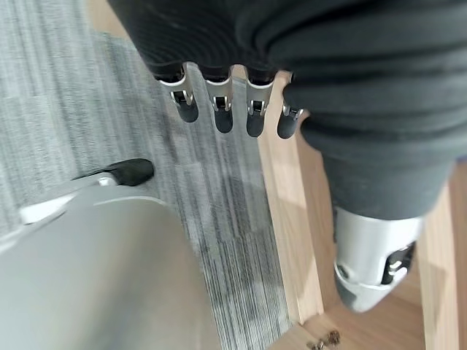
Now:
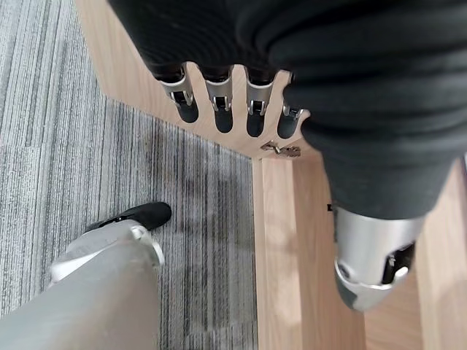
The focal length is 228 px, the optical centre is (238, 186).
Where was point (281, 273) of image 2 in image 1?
[288, 183]
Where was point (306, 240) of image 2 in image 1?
[306, 153]
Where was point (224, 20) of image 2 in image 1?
on the gripper
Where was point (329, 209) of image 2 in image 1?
hidden
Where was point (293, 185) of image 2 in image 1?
hidden
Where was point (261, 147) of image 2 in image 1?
hidden
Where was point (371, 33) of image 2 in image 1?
on the gripper
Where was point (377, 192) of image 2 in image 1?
on the gripper
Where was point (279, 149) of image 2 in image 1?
hidden
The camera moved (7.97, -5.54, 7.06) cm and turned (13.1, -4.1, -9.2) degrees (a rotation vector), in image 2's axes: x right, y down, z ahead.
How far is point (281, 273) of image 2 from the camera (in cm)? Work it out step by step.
In image 1: (288, 183)
Lens distortion: small
Without the rotation = (288, 183) rotated by (-13.1, 4.1, 9.2) degrees = (303, 246)
Shift in y = 246 - 273 = -27 px
Pixels from centre = 246 - 186 = 60 px
Depth = (focal length * move down - pixels from centre * move ahead) / shift = (228 * (-5.54) - 60 * 7.06) / (-27) = (-1263.12 - 423.6) / (-27) = -1686.72 / (-27) = 62.5 cm
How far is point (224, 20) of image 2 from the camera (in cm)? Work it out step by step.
In image 1: it moves with the camera, so can't triangulate
Depth by eye: about 5.7 cm
